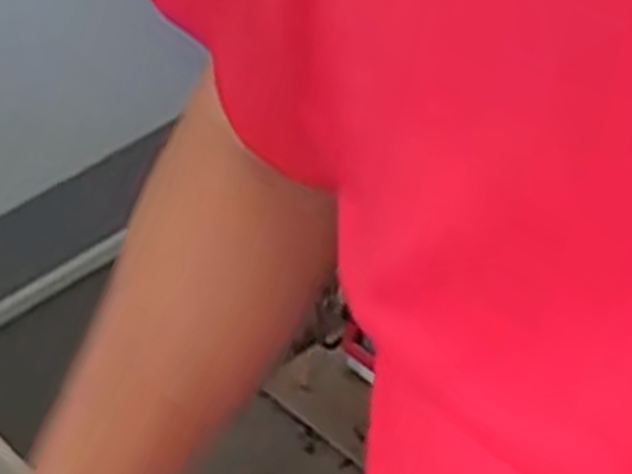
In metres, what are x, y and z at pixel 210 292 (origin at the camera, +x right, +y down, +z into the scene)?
(-0.047, 0.025, 0.521)

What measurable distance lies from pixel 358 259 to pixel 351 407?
150.4cm

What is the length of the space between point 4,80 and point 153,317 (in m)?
1.154

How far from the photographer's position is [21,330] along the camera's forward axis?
1.512 m

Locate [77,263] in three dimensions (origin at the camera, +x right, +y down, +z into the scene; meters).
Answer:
(-0.332, 0.037, 1.605)

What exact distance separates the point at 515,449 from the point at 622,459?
1.64 inches

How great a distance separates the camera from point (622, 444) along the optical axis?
11.23 inches

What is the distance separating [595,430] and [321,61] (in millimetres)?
139

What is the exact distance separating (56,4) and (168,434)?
1244 mm

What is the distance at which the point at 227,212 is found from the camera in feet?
1.718

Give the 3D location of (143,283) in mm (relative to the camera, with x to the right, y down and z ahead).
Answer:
(-77, 21, 514)

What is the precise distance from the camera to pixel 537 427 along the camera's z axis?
31.2cm

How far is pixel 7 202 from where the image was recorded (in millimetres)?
1540

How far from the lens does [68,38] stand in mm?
1672

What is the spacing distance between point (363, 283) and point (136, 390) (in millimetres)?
176

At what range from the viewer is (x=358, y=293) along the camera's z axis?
37.1 cm

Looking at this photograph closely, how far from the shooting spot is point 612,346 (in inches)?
10.97

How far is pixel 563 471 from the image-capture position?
30.9cm
